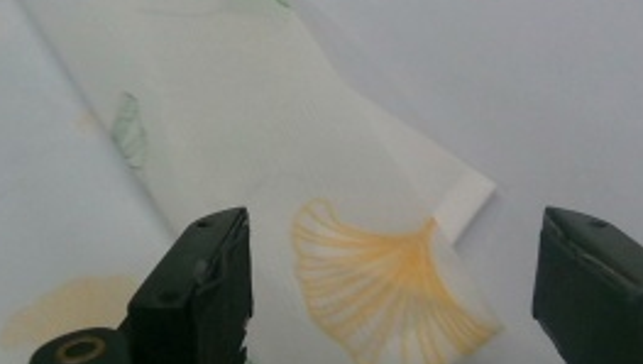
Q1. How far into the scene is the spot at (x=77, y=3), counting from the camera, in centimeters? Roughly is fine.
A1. About 23 centimeters

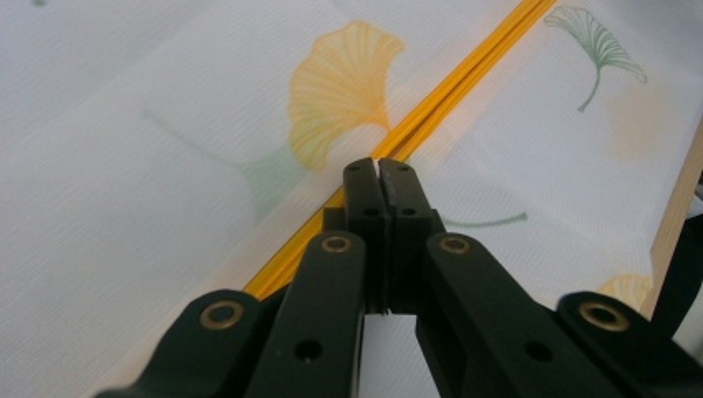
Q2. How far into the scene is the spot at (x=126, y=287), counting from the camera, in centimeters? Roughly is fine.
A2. About 9 centimeters

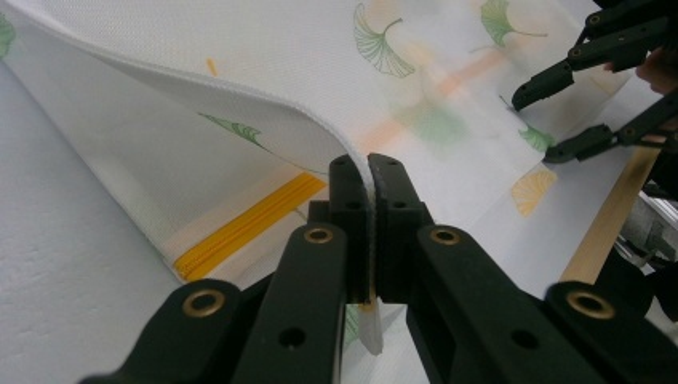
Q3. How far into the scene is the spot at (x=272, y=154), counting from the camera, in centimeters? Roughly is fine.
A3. About 17 centimeters

